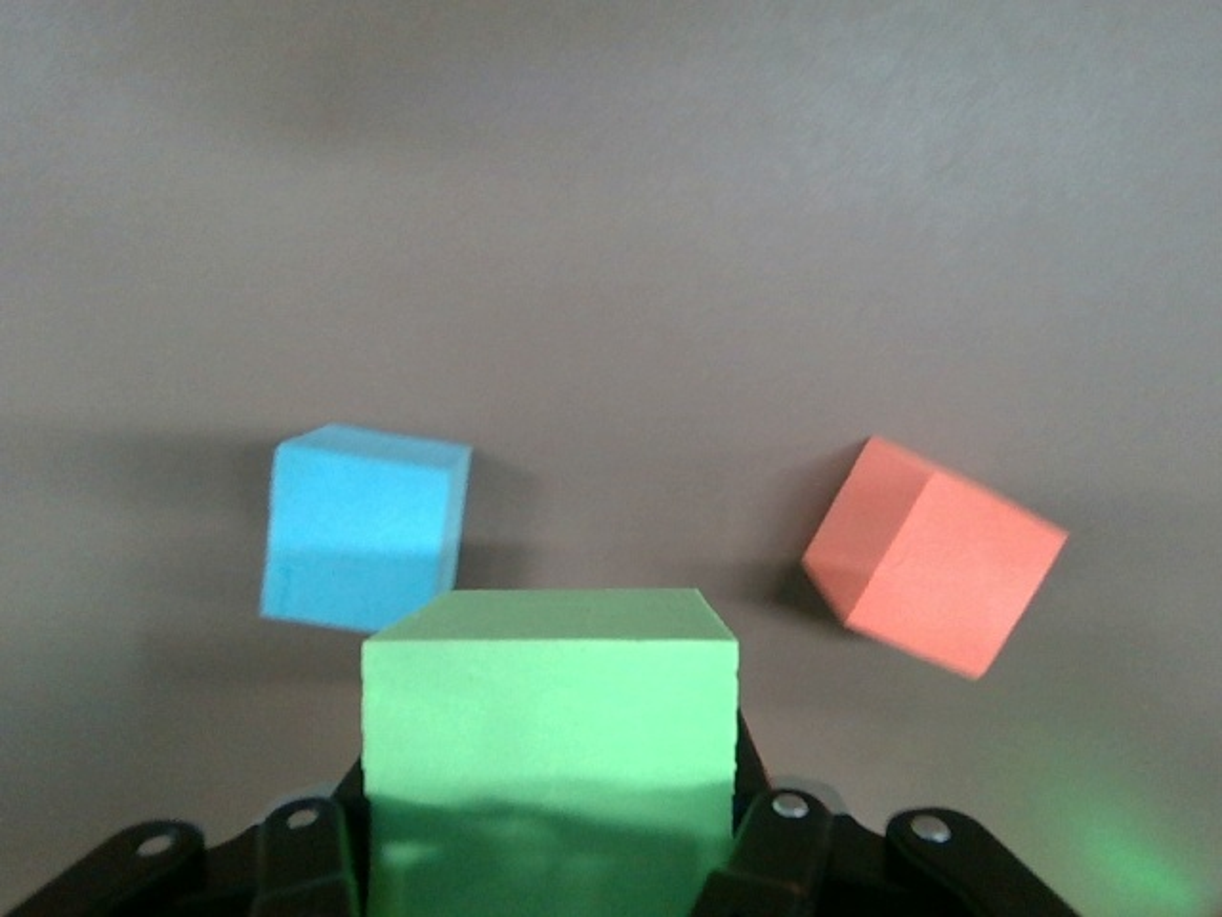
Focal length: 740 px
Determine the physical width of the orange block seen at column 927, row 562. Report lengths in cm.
7.9 cm.
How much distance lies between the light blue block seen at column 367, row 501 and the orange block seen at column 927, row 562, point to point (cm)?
19.0 cm.
